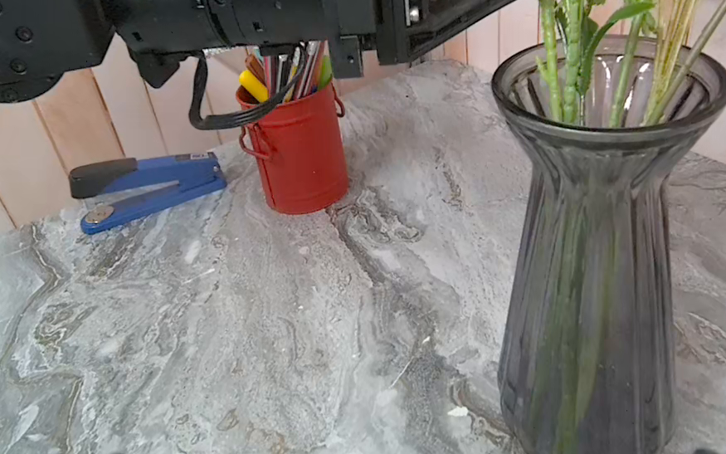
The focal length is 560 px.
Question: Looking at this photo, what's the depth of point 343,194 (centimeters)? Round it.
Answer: approximately 60 cm

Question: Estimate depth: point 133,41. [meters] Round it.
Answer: approximately 0.26 m

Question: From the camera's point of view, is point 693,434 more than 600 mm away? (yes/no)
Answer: no

